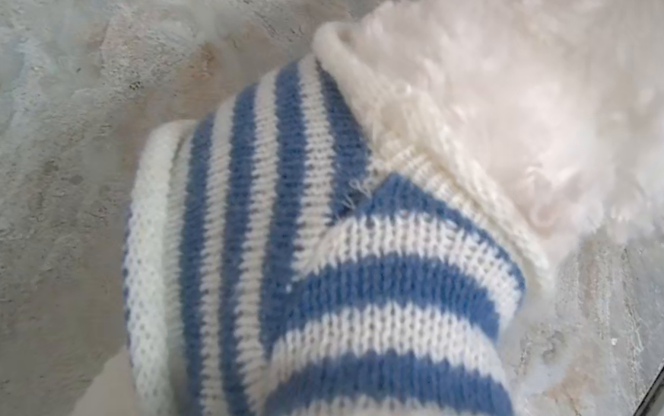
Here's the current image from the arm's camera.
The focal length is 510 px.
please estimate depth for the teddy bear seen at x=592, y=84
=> 4.0 inches
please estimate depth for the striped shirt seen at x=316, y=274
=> 3.7 inches
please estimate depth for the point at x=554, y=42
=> 4.1 inches
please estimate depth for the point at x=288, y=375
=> 3.6 inches
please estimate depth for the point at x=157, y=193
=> 4.8 inches
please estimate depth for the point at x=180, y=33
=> 12.3 inches
